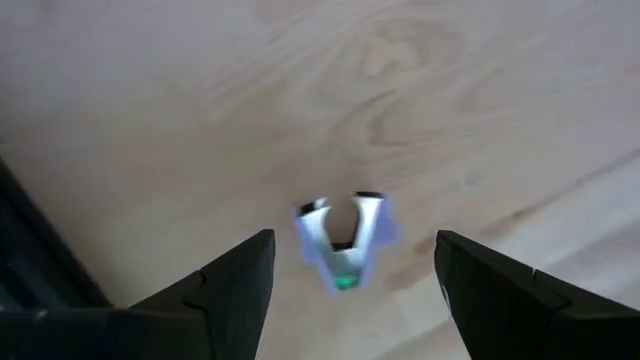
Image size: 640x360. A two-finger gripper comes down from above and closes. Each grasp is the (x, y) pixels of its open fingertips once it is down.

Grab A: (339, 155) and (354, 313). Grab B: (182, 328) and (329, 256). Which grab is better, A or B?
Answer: A

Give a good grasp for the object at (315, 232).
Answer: [[295, 274], [406, 206]]

